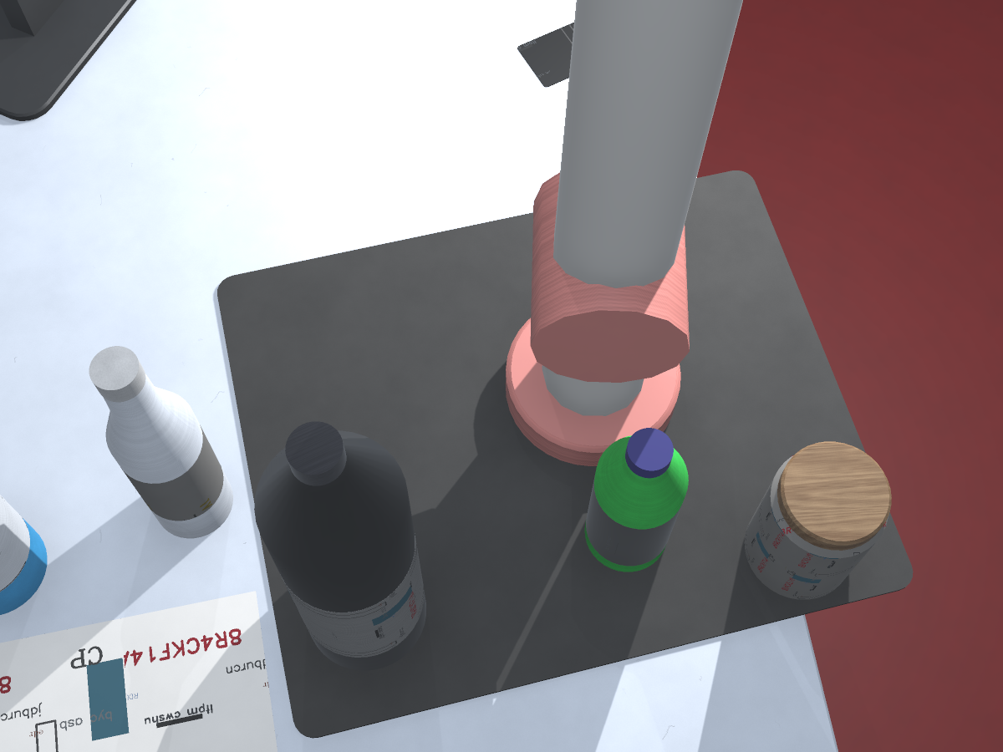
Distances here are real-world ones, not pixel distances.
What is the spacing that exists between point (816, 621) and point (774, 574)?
2.470 ft

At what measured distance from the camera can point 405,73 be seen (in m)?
1.160

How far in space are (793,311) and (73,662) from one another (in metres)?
0.624

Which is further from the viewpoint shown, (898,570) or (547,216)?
(898,570)

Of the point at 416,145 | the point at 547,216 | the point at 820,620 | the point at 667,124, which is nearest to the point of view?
the point at 667,124

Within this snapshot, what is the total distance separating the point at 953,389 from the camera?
176.5cm

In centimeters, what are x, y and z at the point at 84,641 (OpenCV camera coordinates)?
(-30.5, 19.4, 92.9)

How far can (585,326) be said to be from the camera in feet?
2.643

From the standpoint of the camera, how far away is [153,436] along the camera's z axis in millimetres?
821

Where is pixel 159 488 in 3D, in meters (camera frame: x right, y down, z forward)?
(-0.234, 0.077, 0.869)

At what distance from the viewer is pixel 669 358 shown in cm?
84.3

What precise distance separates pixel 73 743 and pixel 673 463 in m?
0.465

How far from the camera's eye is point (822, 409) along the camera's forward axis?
1013mm

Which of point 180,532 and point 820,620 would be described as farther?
point 820,620

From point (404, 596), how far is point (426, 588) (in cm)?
13.4

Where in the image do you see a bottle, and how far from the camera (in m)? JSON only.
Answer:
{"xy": [161, 447], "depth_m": 0.830}

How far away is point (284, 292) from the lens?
1.056 meters

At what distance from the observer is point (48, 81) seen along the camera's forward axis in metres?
1.141
